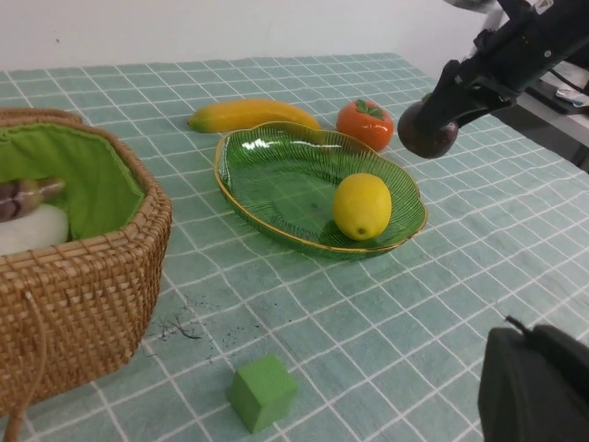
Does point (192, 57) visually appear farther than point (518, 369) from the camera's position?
Yes

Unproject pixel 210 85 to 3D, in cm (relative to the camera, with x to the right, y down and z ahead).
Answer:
(-12.7, -20.5, 84.2)

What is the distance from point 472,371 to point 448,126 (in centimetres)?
23.6

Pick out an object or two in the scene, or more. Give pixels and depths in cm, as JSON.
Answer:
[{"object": "persimmon", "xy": [364, 124], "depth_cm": 73.1}]

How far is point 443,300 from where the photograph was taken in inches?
22.19

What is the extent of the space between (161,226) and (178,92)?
0.467 m

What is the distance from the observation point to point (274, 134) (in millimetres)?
690

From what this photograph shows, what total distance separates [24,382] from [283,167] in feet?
1.301

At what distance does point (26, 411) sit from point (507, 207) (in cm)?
63.1

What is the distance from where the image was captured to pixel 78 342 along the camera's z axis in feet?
1.187

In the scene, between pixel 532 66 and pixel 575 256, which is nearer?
pixel 532 66

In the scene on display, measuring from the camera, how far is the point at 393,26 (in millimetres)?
1124

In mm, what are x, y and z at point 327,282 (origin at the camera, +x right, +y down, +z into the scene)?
(33, 61, 541)

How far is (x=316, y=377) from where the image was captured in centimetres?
44.9

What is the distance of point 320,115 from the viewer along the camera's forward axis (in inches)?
33.27

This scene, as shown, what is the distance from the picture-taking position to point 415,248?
0.626 metres

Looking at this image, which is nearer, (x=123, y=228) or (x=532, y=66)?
(x=123, y=228)

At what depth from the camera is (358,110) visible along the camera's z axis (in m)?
0.740
